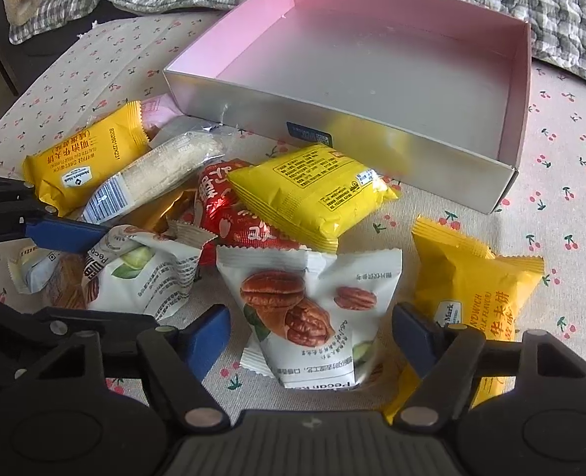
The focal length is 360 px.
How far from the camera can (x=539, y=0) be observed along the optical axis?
0.25 metres

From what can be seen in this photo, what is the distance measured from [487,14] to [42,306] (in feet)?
1.44

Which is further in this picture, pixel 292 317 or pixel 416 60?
pixel 416 60

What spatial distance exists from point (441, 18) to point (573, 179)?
0.635 feet

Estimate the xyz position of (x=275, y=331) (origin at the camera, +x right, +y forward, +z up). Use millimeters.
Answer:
(-7, 134, -35)

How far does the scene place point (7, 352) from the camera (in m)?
0.09

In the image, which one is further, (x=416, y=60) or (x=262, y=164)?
(x=416, y=60)

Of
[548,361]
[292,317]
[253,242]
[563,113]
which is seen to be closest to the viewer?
[548,361]

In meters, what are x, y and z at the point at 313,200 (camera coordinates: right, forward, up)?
(0.009, 0.163, 0.017)

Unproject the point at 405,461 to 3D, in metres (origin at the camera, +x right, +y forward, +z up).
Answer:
(0.016, 0.043, -0.032)

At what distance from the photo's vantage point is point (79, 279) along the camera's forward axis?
0.19m

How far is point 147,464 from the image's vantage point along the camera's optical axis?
41 millimetres

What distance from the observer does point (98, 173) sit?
0.23 m

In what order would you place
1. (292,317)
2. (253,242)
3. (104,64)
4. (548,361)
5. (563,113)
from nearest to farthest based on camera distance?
(548,361) < (292,317) < (253,242) < (563,113) < (104,64)

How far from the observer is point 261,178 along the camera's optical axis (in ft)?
0.56

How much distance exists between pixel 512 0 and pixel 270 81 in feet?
0.85

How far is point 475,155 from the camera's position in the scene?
17.2cm

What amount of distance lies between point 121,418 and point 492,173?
19.5cm

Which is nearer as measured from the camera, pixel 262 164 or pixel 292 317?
pixel 292 317

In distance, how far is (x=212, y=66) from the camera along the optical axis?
28.8cm

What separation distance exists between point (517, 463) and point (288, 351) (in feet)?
0.33

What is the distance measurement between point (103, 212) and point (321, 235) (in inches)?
5.37

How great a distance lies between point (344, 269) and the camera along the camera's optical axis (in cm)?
13.5
